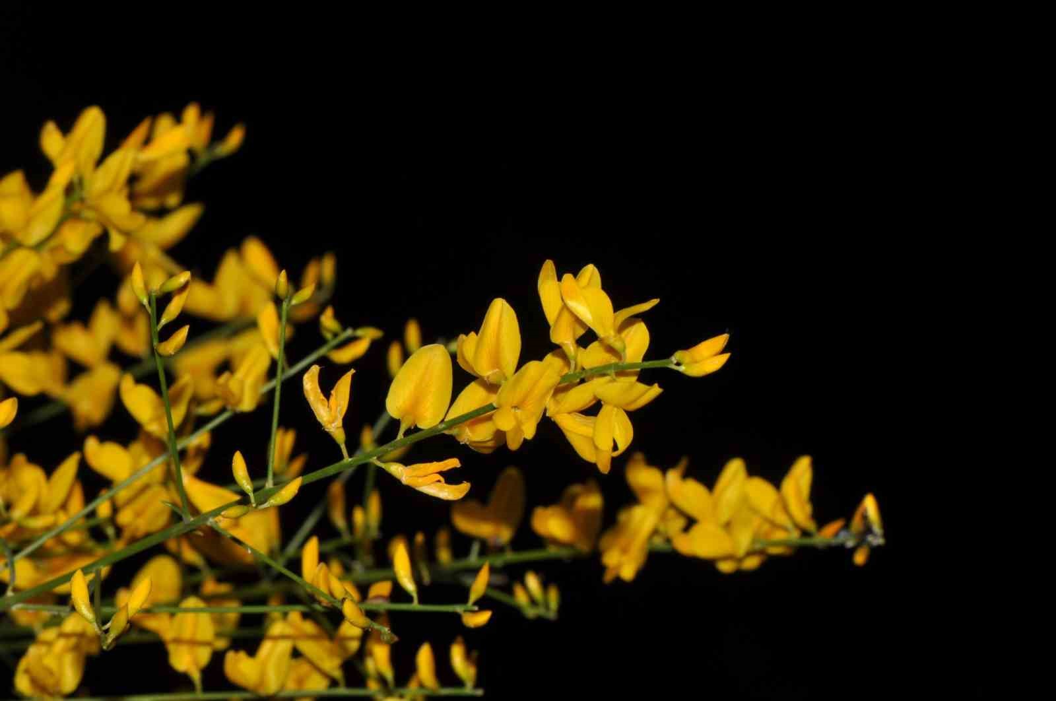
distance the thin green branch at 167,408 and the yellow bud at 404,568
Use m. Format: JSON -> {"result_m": 0.035}
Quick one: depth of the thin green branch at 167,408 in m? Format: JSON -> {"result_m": 0.202}
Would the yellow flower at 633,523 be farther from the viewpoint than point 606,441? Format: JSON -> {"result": true}
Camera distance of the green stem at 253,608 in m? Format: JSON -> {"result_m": 0.205}
